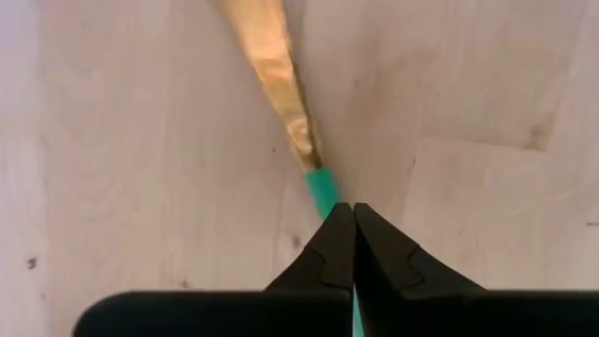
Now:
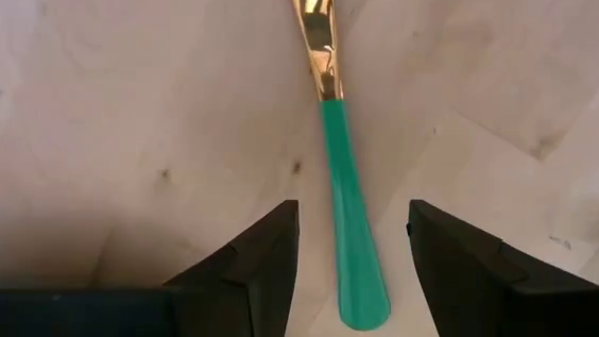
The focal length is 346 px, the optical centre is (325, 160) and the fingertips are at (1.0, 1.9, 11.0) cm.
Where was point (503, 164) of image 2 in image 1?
[501, 168]
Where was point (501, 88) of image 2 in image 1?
[465, 98]
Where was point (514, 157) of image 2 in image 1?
[511, 157]
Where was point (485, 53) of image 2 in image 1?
[433, 72]
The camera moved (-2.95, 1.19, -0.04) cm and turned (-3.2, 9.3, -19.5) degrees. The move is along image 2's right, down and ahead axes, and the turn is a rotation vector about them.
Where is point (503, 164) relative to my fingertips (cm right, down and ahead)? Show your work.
Same point in image 1: (501, 168)
Lens distortion: small
Without the rotation = (501, 168) rotated by (3.2, -9.3, 19.5) degrees = (427, 194)
Parallax in x = 427 − 503 = -76 px
Pixels from centre = 427 − 325 = 102 px
Depth = (focal length × move right − pixels from centre × move ahead) ÷ parallax = (346 × (-2.95) − 102 × (-0.04)) ÷ (-76) = (-1020.7 − (-4.08)) ÷ (-76) = -1016.62 ÷ (-76) = 13.4 cm
Right of the camera = (x − centre x) × depth ÷ focal length = (503 − 325) × 13.4 ÷ 346 = 6.9 cm
Down from the camera = (y − centre y) × depth ÷ focal length = (164 − 160) × 13.4 ÷ 346 = 0.2 cm
From the fingertips = (right, down, depth) − fingertips = (6.9, 0.2, 13.4) − (1.0, 1.9, 11.0) = (5.9, -1.7, 2.4) cm
Would the fingertips close on that exact spot? no
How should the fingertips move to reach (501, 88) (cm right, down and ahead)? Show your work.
Same point in image 1: (465, 98)
Lens distortion: small
Without the rotation = (465, 98) rotated by (3.2, -9.3, 19.5) degrees = (420, 121)
Parallax in x = 420 − 501 = -81 px
Pixels from centre = 420 − 325 = 95 px
Depth = (focal length × move right − pixels from centre × move ahead) ÷ parallax = (346 × (-2.95) − 95 × (-0.04)) ÷ (-81) = (-1020.7 − (-3.8)) ÷ (-81) = -1016.9 ÷ (-81) = 12.6 cm
Right of the camera = (x − centre x) × depth ÷ focal length = (501 − 325) × 12.6 ÷ 346 = 6.4 cm
Down from the camera = (y − centre y) × depth ÷ focal length = (88 − 160) × 12.6 ÷ 346 = -2.6 cm
From the fingertips = (right, down, depth) − fingertips = (6.4, -2.6, 12.6) − (1.0, 1.9, 11.0) = (5.4, -4.5, 1.6) cm
Would the fingertips close on that exact spot? no
